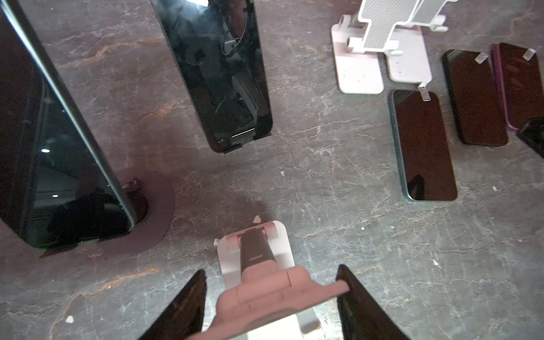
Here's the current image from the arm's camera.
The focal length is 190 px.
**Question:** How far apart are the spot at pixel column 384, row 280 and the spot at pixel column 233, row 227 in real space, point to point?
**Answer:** About 0.179 metres.

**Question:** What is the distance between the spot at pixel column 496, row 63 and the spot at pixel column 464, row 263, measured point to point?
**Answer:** About 0.309 metres.

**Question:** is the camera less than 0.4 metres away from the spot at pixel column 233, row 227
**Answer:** Yep.

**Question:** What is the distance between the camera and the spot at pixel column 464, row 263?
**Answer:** About 0.231 metres.

